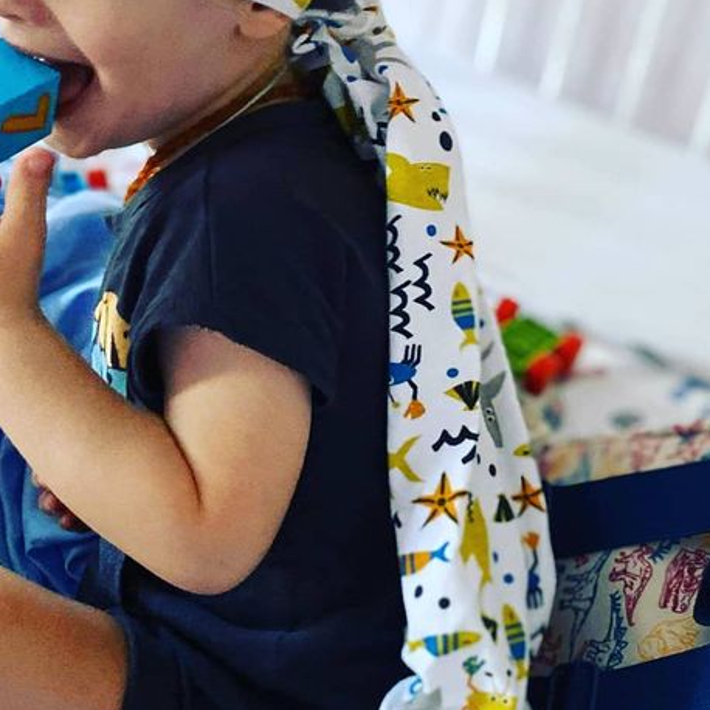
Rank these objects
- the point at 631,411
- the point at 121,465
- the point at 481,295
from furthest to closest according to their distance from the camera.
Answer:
the point at 631,411 → the point at 481,295 → the point at 121,465

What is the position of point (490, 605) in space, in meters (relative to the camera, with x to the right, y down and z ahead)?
(0.08, 0.14, 0.83)

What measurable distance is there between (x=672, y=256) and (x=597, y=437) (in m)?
0.33

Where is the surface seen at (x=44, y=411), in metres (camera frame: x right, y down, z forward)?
(-0.17, 0.03, 0.77)

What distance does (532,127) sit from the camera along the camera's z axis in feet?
4.71

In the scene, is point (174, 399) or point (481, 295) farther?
point (481, 295)

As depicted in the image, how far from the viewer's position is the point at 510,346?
3.97 ft

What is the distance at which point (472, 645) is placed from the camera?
2.66ft

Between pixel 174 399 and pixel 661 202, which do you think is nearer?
pixel 174 399

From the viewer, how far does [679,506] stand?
92 centimetres

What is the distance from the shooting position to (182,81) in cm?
79

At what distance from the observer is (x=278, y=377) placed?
2.45ft

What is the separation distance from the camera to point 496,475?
864mm

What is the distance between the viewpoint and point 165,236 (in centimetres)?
77

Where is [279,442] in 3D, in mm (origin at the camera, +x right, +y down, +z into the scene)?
(-40, 46, 756)

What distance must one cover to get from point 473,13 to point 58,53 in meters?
0.86

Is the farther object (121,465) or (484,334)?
(484,334)

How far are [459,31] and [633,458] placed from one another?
2.38ft

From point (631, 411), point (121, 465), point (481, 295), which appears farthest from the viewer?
point (631, 411)

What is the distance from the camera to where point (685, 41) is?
1.46 m

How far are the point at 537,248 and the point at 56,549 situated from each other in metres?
0.58

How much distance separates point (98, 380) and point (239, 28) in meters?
0.21

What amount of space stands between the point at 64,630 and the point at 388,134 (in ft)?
1.11
